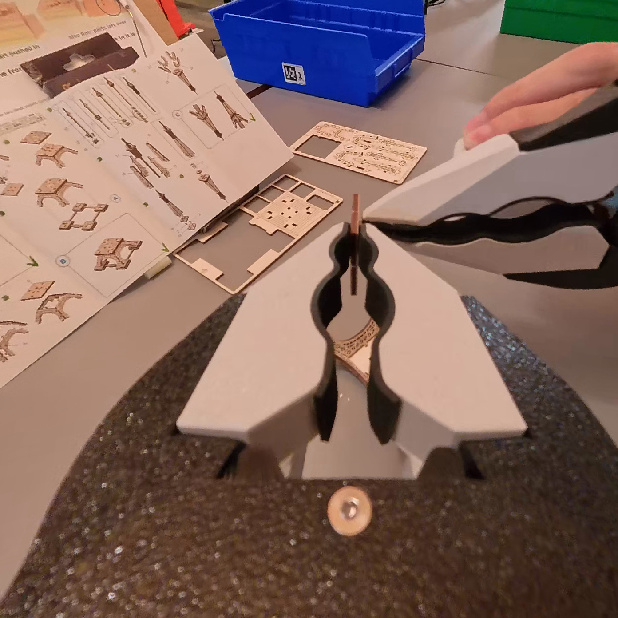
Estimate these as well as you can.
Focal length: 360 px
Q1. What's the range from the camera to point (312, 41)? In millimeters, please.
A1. 474

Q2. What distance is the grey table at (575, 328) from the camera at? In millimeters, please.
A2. 272

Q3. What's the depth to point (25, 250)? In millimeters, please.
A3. 320

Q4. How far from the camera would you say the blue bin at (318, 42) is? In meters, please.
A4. 0.471

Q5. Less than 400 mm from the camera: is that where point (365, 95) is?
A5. No

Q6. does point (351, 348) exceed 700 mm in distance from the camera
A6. No

